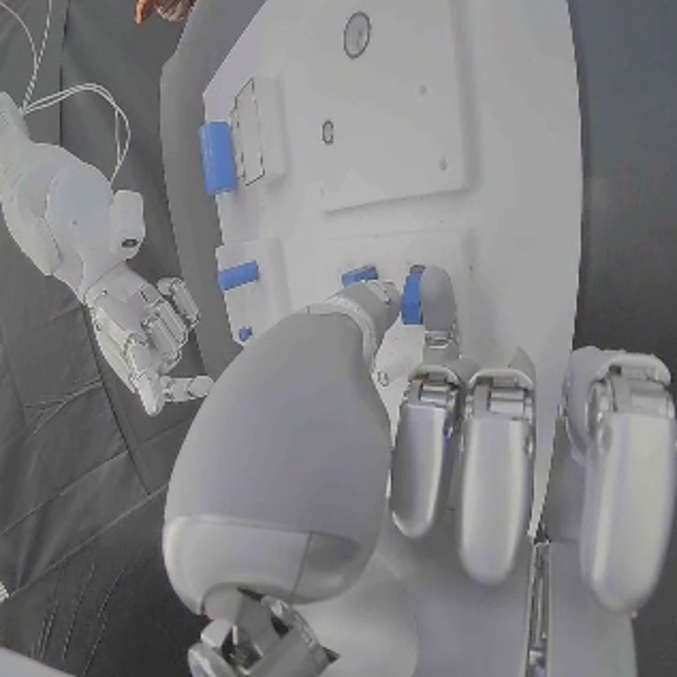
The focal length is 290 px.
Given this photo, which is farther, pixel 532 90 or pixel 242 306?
pixel 242 306

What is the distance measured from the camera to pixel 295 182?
21.1 cm

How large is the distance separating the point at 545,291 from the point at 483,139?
0.198 ft

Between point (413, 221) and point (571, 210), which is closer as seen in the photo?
point (571, 210)

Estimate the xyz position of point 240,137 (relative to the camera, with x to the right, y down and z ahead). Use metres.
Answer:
(-0.091, -0.141, 0.228)

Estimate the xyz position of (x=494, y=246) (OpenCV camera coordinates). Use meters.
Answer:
(0.070, -0.034, 0.115)

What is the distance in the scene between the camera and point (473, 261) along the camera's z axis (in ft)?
0.410

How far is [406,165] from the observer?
0.128 meters

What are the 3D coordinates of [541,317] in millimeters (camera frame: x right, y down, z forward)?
(89, -8, 106)

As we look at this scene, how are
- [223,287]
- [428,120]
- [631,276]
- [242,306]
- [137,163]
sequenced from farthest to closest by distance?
[137,163]
[242,306]
[223,287]
[428,120]
[631,276]

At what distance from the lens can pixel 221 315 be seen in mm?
462

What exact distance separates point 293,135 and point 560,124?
179 mm

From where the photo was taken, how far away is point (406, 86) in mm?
115

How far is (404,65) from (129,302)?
1.002 feet

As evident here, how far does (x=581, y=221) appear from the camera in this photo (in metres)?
0.085

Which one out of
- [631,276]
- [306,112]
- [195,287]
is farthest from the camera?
[195,287]

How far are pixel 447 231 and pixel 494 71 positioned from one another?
0.208ft

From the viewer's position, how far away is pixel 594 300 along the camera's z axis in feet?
0.294

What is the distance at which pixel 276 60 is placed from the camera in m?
0.190

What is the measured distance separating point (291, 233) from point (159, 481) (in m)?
1.234

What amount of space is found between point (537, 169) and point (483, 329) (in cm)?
6.6

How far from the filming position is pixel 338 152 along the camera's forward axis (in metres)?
0.160

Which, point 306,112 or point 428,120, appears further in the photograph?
point 306,112
